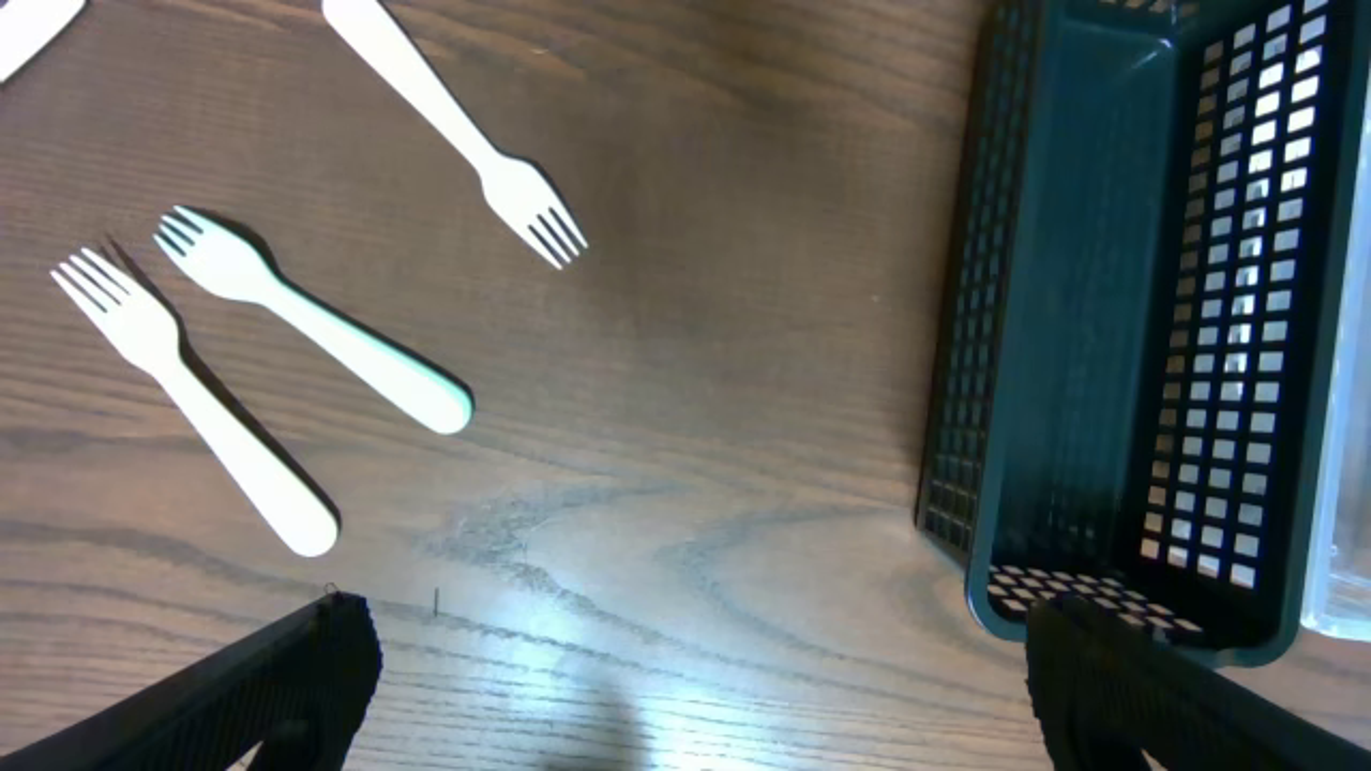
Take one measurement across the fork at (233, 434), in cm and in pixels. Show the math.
Physical span ≈ 16.7 cm
Edge pixels: (76, 255), (331, 545)
Apparent span = √((331 − 76)² + (545 − 255)²) = 386 px
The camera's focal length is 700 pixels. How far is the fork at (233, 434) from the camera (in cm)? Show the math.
Depth = focal length × physical span ÷ apparent span = 700 × 16.7 ÷ 386 = 30.3 cm
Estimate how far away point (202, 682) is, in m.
0.069
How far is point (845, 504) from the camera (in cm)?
32.9
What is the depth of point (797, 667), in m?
0.327
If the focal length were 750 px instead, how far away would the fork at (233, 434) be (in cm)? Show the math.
Depth = focal length × physical span ÷ apparent span = 750 × 16.7 ÷ 386 = 32.4 cm
